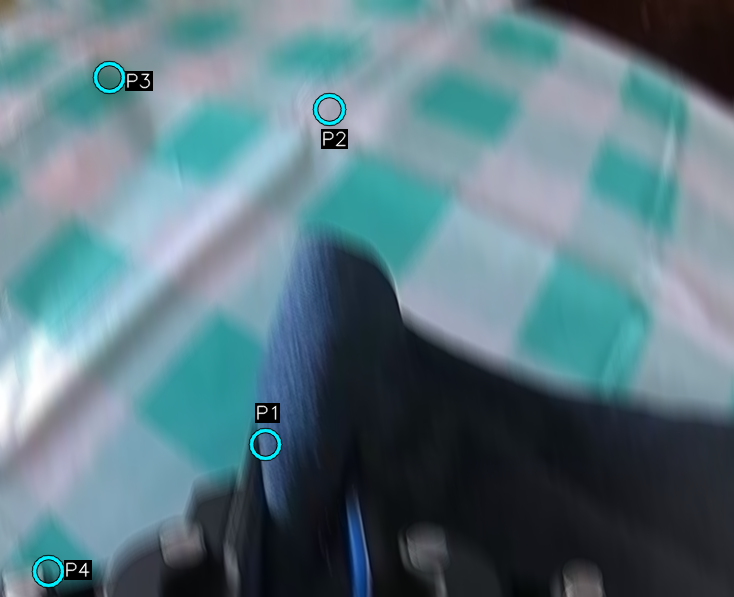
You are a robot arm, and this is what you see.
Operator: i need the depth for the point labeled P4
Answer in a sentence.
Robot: The range from the camera to the point labeled P4 is 15.0 centimeters.
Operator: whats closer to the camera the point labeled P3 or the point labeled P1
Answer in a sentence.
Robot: Looking at the point labeled P3 and the point labeled P1, the camera sits closer to the point labeled P1.
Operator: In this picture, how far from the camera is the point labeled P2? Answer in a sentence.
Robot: The distance between the camera and the point labeled P2 comes out to 29.1 centimeters.
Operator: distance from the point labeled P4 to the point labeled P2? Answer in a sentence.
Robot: The distance of the point labeled P4 from the point labeled P2 is about 28.0 centimeters.
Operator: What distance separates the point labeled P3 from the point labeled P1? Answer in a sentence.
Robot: The point labeled P3 and the point labeled P1 sit about 33.0 centimeters from each other.
